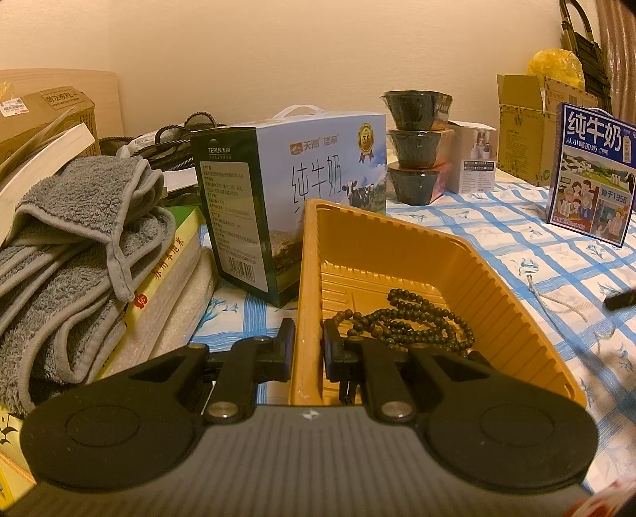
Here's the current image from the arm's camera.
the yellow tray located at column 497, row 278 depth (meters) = 0.251
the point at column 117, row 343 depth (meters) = 0.169
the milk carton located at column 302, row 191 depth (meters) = 0.317
